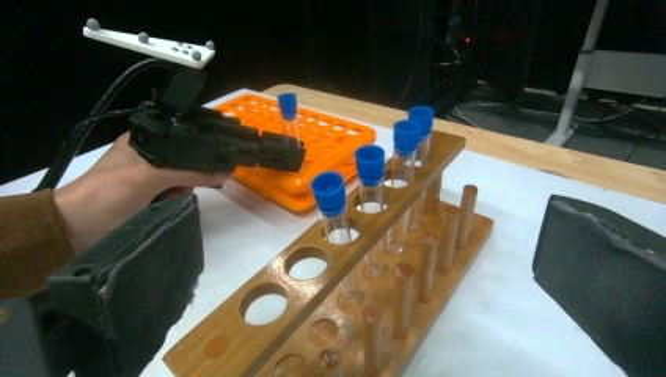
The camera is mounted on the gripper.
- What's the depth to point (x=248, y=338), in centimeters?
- About 14.7cm.
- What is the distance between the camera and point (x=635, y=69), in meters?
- About 1.269m.
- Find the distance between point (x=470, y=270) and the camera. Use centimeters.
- About 26.6cm.
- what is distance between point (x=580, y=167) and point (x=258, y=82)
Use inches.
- About 52.8in.
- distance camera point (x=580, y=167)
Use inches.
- About 15.4in.
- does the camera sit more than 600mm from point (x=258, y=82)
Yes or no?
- Yes.
